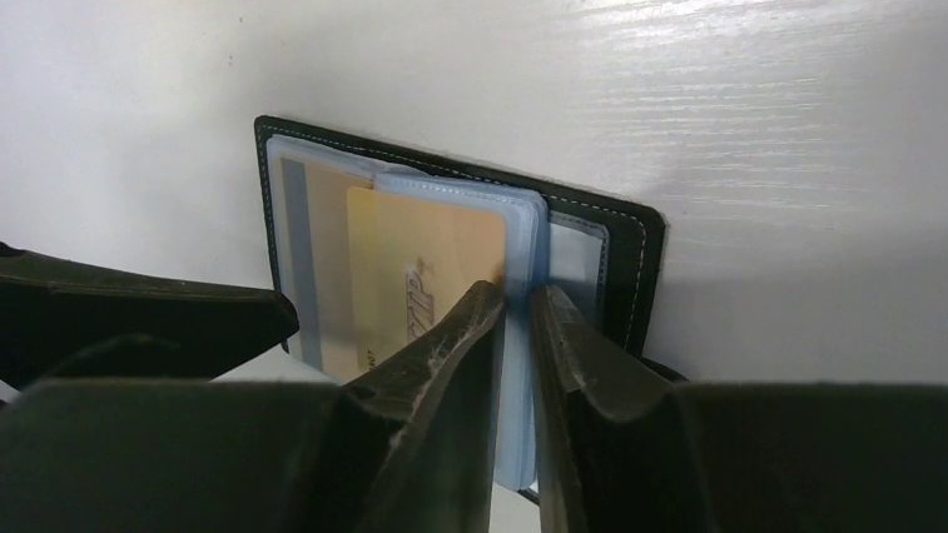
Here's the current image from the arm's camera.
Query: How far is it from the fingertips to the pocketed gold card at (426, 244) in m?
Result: 0.036 meters
